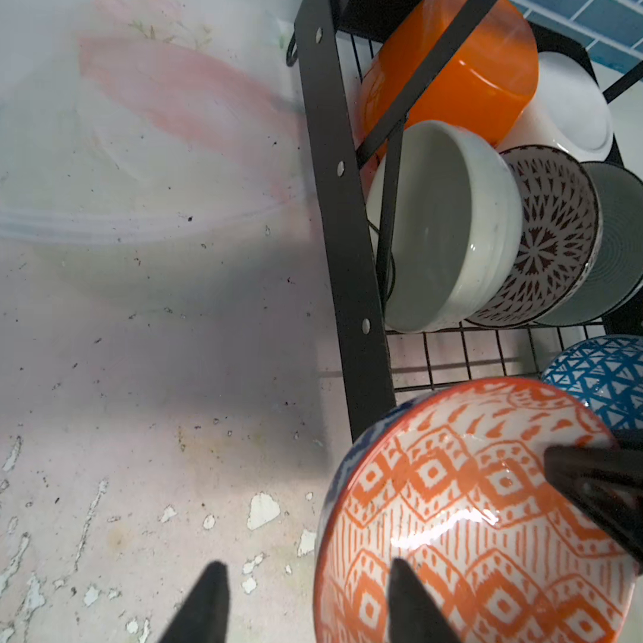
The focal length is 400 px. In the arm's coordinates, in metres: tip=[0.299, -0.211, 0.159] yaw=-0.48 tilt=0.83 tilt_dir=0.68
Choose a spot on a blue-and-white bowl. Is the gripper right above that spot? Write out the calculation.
Blue-and-white bowl: at (638, 382)
Where the gripper would land: (198, 503)
Error right in the picture ≈ 0.265 m
Error up in the picture ≈ 0.068 m
Picture right, in the arm's axes = (cos(yaw), sin(yaw)) = (cos(-0.48), sin(-0.48)) = (0.887, -0.462)
Picture up, in the arm's axes = (-sin(yaw), cos(yaw)) = (0.462, 0.887)
Move = error right · picture right + error up · picture up = 0.265 · (0.887, -0.462) + 0.068 · (0.462, 0.887) = (0.266, -0.062) m
Goal = tip + move = (0.299, -0.211) + (0.266, -0.062) = (0.565, -0.273) m
Distance to move = √(0.266² + (-0.062)²) = 0.273 m
Lined up (within 0.02 m)? 0.273 ≥ 0.02, so no
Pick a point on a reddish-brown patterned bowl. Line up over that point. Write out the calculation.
Reddish-brown patterned bowl: at (543, 235)
Where the gripper would land: (198, 503)
Error right in the picture ≈ 0.186 m
Error up in the picture ≈ 0.149 m
Picture right, in the arm's axes = (cos(yaw), sin(yaw)) = (cos(-0.48), sin(-0.48)) = (0.887, -0.462)
Picture up, in the arm's axes = (-sin(yaw), cos(yaw)) = (0.462, 0.887)
Move = error right · picture right + error up · picture up = 0.186 · (0.887, -0.462) + 0.149 · (0.462, 0.887) = (0.234, 0.046) m
Goal = tip + move = (0.299, -0.211) + (0.234, 0.046) = (0.533, -0.165) m
Distance to move = √(0.234² + 0.046²) = 0.238 m
Lined up to begin with (within 0.02 m)? 0.238 ≥ 0.02, so no
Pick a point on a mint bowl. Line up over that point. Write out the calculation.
Mint bowl: at (447, 229)
Where the gripper would land: (198, 503)
Error right in the picture ≈ 0.099 m
Error up in the picture ≈ 0.130 m
Picture right, in the arm's axes = (cos(yaw), sin(yaw)) = (cos(-0.48), sin(-0.48)) = (0.887, -0.462)
Picture up, in the arm's axes = (-sin(yaw), cos(yaw)) = (0.462, 0.887)
Move = error right · picture right + error up · picture up = 0.099 · (0.887, -0.462) + 0.130 · (0.462, 0.887) = (0.148, 0.070) m
Goal = tip + move = (0.299, -0.211) + (0.148, 0.070) = (0.447, -0.141) m
Distance to move = √(0.148² + 0.070²) = 0.164 m
Lined up to begin with (within 0.02 m)? 0.164 ≥ 0.02, so no
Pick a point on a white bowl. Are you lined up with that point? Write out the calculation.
White bowl: at (569, 105)
Where the gripper would land: (198, 503)
Error right in the picture ≈ 0.257 m
Error up in the picture ≈ 0.278 m
Picture right, in the arm's axes = (cos(yaw), sin(yaw)) = (cos(-0.48), sin(-0.48)) = (0.887, -0.462)
Picture up, in the arm's axes = (-sin(yaw), cos(yaw)) = (0.462, 0.887)
Move = error right · picture right + error up · picture up = 0.257 · (0.887, -0.462) + 0.278 · (0.462, 0.887) = (0.356, 0.128) m
Goal = tip + move = (0.299, -0.211) + (0.356, 0.128) = (0.655, -0.083) m
Distance to move = √(0.356² + 0.128²) = 0.378 m
Lined up (within 0.02 m)? 0.378 ≥ 0.02, so no
